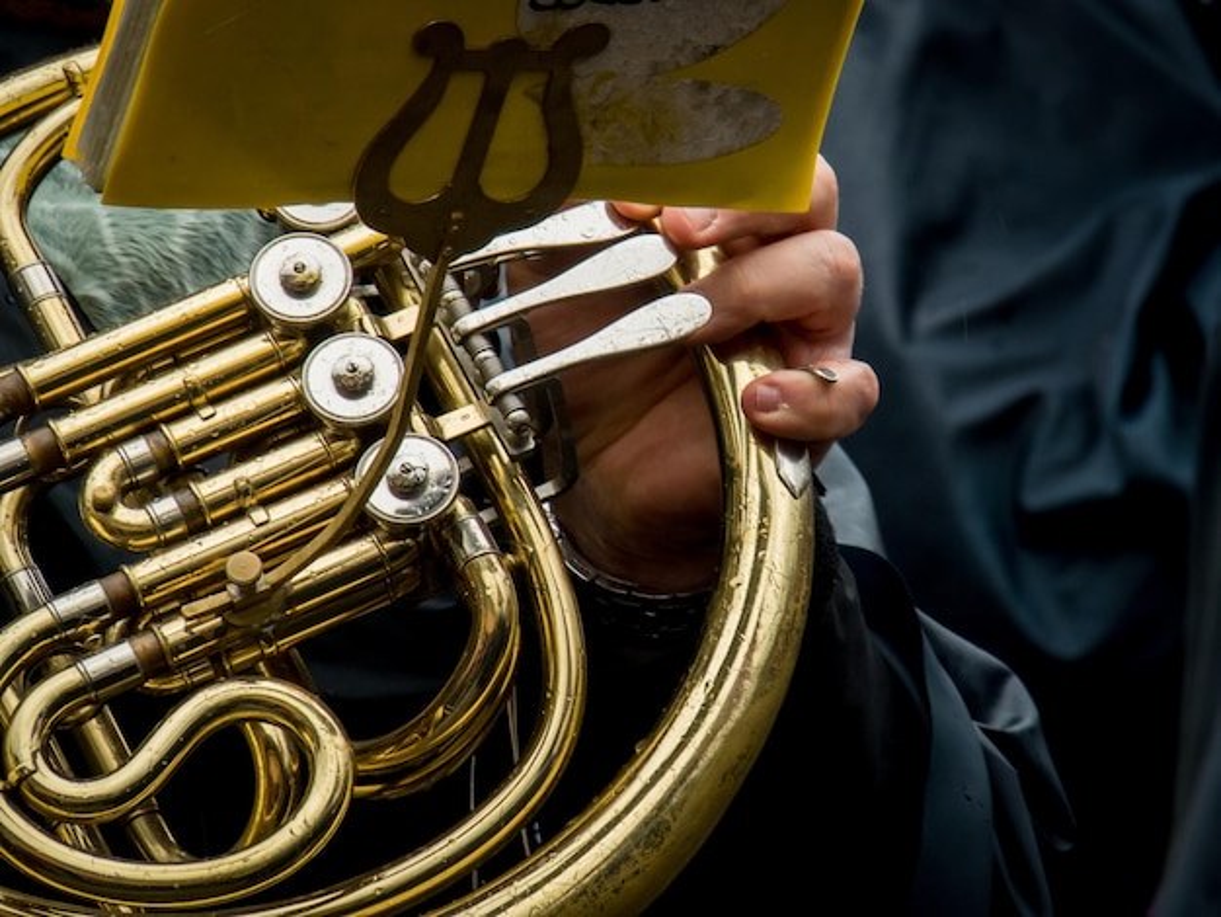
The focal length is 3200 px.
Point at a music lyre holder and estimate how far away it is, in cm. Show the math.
Position in the image: (453, 203)
Edge pixels: (272, 613), (523, 39)
Apparent size = sqrt((523 - 272)**2 + (613 - 39)**2) = 626 px
Physical size ~ 17.0 cm
Depth = focal length * physical size / apparent size = 3200 * 17.0 / 626 = 86.9 cm
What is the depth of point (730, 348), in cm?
103.6
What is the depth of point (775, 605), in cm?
98.6
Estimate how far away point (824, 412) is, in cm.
101.4
